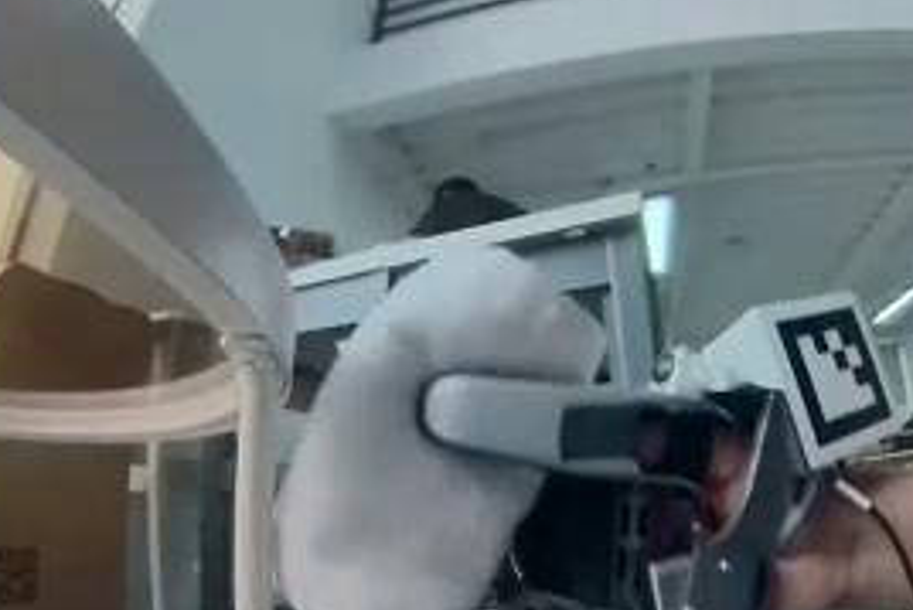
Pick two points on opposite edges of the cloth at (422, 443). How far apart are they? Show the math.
Real span ≈ 9.0 cm
Opposite edges: (319, 392), (532, 498)
Span in the image = sqrt((532 - 319)^2 + (498 - 392)^2) = 238 px
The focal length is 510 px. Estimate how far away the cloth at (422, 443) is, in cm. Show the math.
Depth = focal length * real span / span in the image = 510 * 9.0 / 238 = 19.3 cm
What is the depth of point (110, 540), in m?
0.632
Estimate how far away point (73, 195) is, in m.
0.064
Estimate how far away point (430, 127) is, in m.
3.154
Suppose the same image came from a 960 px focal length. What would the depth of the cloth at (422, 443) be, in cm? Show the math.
Depth = focal length * real span / span in the image = 960 * 9.0 / 238 = 36.3 cm
